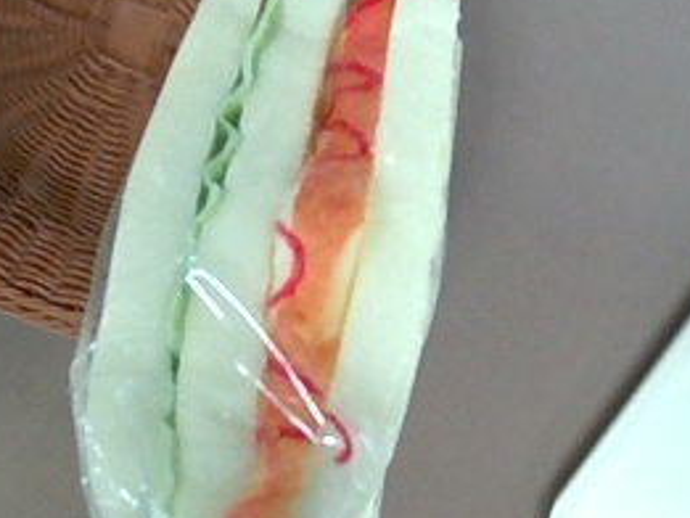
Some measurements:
### Measured from the camera, is the sandwich at (273,321) farther than the point at (461,389)? Yes or no?
No

### The point at (445,136) — depth in m? Leave out the unit.
0.170

### Say the depth of the point at (62,107). Measure in m. Leave out the unit.
0.513

